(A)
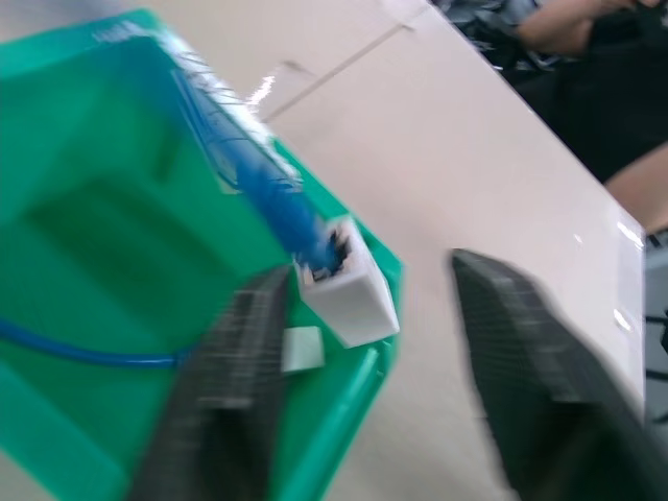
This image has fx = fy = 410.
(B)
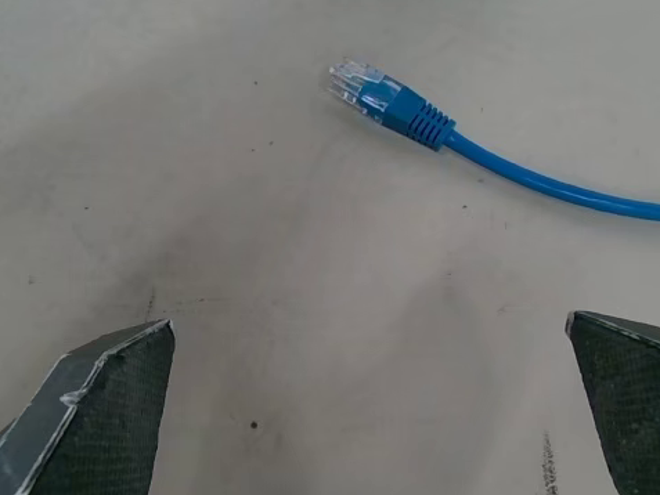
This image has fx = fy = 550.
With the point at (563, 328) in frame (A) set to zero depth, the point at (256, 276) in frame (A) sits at 1.4 in.
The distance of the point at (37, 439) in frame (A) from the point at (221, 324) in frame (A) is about 2.3 in.
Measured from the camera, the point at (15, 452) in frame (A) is 3.5 in away.
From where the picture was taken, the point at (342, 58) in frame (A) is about 14.5 in away.
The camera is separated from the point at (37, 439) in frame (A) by 3.6 in.
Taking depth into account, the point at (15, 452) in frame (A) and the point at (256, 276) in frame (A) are 2.5 in apart.
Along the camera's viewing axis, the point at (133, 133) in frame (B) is 6.5 in out.
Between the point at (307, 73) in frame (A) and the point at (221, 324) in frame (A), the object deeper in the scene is the point at (307, 73) in frame (A).
